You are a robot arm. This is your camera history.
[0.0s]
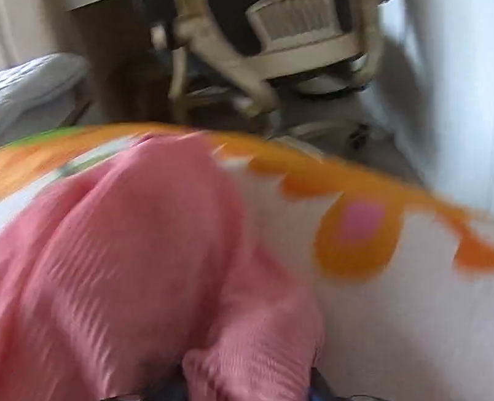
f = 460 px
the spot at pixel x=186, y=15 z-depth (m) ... 0.833
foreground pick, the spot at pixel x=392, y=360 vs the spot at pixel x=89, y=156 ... spot at pixel x=392, y=360
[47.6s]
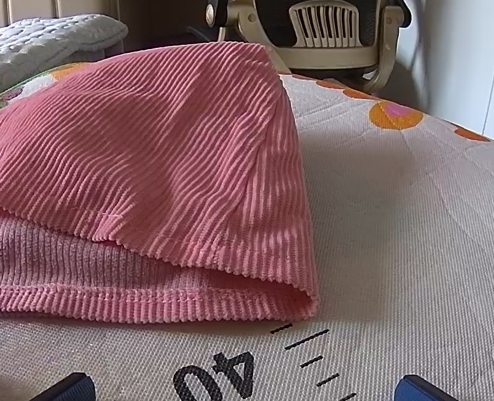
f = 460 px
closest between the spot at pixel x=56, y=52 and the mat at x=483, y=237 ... mat at x=483, y=237
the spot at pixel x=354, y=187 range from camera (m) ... 0.267
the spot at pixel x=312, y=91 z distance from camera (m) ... 0.425
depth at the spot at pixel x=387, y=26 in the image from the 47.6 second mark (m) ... 1.151
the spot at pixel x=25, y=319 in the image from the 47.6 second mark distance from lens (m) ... 0.174
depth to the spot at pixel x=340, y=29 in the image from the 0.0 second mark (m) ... 0.969
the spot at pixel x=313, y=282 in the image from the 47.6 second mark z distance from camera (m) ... 0.176
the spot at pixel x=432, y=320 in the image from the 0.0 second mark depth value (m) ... 0.163
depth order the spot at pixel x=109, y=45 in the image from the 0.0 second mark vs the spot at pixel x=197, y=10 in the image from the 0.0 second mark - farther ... spot at pixel x=109, y=45 in the image from the 0.0 second mark
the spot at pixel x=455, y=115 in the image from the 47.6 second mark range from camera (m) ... 1.035
